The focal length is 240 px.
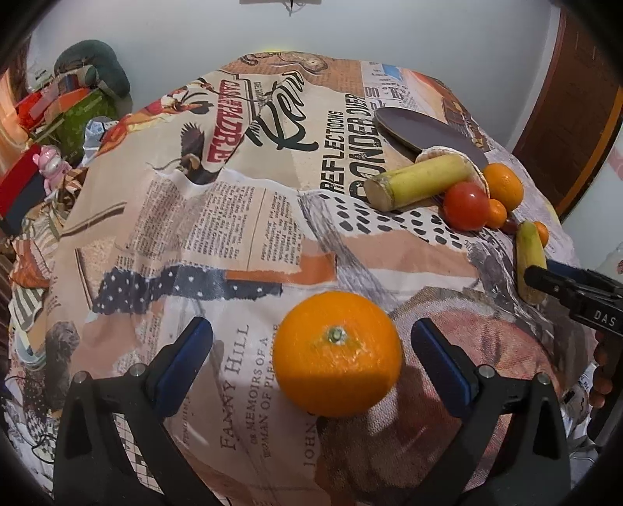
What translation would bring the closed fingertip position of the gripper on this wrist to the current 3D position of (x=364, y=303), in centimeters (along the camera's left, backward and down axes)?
(-2.5, 2.1, -1.0)

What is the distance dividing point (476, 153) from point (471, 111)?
164.6cm

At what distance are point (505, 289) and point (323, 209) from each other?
0.582 ft

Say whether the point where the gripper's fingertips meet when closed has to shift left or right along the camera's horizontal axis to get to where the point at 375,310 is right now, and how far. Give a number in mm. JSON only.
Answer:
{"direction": "right", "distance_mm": 30}

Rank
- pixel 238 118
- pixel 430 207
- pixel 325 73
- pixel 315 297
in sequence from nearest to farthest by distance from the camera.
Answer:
pixel 315 297 → pixel 430 207 → pixel 238 118 → pixel 325 73

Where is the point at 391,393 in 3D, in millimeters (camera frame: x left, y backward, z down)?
(-44, -110, 79)

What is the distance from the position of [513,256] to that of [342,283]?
0.198 metres

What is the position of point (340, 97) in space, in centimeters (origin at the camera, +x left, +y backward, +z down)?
(-5.4, -38.8, -29.4)

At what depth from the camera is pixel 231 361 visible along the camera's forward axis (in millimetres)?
122

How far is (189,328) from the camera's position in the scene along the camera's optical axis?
3.69 inches

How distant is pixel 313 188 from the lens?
215 mm

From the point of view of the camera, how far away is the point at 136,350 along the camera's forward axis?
0.425 feet

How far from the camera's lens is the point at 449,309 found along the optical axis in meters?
0.135

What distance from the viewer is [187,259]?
0.150 m

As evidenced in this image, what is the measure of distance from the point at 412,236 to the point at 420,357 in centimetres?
10.4

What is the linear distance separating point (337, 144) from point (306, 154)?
44 millimetres

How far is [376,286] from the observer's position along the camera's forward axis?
15.0cm

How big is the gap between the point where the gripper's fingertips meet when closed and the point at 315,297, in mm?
20

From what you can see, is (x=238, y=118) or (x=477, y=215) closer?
(x=477, y=215)

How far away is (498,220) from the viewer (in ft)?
0.653

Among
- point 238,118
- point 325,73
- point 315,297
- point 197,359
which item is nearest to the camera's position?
point 197,359

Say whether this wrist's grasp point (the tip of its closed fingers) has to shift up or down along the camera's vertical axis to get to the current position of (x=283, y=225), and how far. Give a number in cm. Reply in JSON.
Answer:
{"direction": "up", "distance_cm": 5.4}

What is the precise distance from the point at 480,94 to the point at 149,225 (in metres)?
2.040

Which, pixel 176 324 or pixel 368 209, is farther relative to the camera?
pixel 368 209

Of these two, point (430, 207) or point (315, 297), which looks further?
point (430, 207)

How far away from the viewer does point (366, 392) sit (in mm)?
87

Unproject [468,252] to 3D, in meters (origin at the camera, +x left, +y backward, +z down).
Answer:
(-0.138, -0.179, 0.001)
